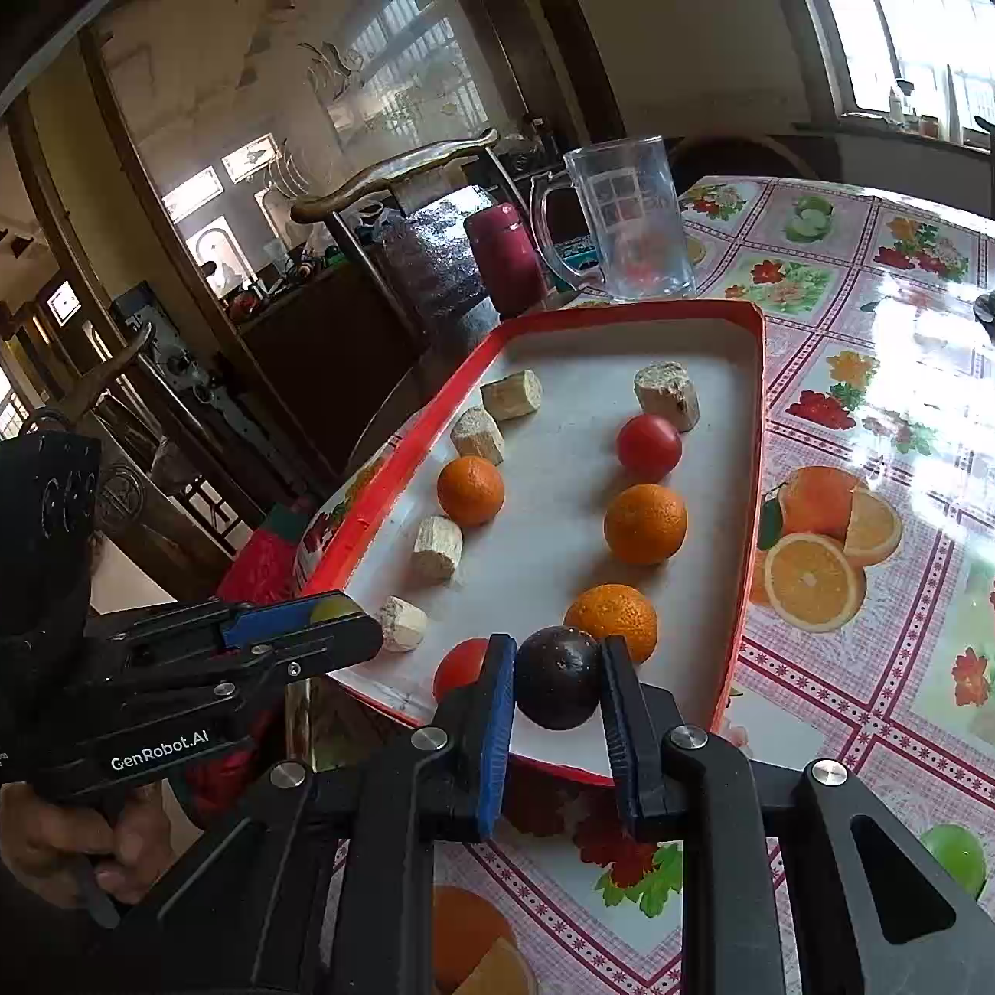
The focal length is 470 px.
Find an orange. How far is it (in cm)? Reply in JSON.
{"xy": [612, 618], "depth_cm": 16.1}
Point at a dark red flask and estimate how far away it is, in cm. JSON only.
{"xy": [505, 257], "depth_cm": 47.9}
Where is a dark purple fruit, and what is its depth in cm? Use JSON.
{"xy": [559, 676], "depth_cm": 11.0}
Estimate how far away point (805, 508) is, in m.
0.199
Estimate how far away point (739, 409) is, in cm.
25.1
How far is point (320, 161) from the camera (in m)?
2.341
